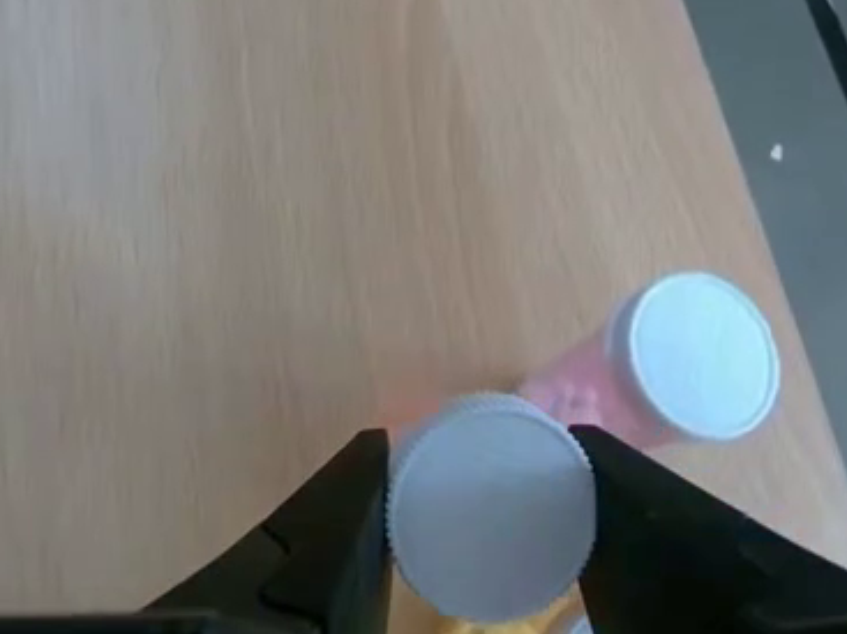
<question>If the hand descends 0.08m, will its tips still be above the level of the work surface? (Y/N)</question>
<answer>N</answer>
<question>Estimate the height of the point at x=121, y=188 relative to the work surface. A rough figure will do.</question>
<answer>0.00m</answer>
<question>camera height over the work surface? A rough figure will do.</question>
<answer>0.15m</answer>
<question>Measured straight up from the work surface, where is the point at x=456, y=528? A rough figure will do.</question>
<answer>0.07m</answer>
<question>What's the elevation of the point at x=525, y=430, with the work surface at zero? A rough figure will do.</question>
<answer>0.07m</answer>
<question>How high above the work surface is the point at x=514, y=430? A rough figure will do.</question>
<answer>0.07m</answer>
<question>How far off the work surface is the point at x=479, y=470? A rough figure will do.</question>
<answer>0.07m</answer>
